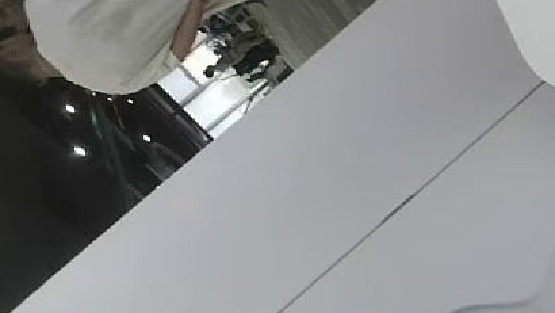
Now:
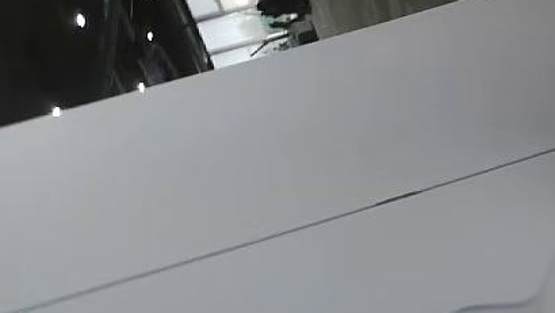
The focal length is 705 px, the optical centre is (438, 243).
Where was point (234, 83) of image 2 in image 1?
[216, 160]
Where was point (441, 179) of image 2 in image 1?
[435, 169]
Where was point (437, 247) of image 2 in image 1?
[454, 235]
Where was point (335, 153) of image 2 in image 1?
[329, 187]
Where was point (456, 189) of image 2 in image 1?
[451, 172]
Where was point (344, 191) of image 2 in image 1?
[351, 219]
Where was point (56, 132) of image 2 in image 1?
[82, 272]
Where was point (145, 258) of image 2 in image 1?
out of view
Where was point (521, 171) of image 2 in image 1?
[505, 129]
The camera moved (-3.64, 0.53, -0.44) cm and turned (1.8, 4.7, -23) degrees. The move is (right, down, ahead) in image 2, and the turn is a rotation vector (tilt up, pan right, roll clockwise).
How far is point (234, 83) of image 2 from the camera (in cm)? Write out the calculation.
In image 1: (216, 160)
Lens distortion: small
Corrected for the turn = (216, 160) rotated by (-1.8, -4.7, 23) degrees = (201, 86)
Shift in x = 201 - 234 = -33 px
Pixels from centre = 201 - 438 = -237 px
Depth = (focal length * move right - pixels from centre * move ahead) / shift = (705 * (-3.64) - (-237) * (-0.44)) / (-33) = (-2566.2 - 104.28) / (-33) = -2670.48 / (-33) = 80.9 cm
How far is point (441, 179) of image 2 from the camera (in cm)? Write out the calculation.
In image 1: (435, 169)
Lens distortion: small
Corrected for the turn = (435, 169) rotated by (-1.8, -4.7, 23) degrees = (403, 184)
Shift in x = 403 - 441 = -38 px
Pixels from centre = 403 - 438 = -35 px
Depth = (focal length * move right - pixels from centre * move ahead) / shift = (705 * (-3.64) - (-35) * (-0.44)) / (-38) = (-2566.2 - 15.4) / (-38) = -2581.6 / (-38) = 67.9 cm
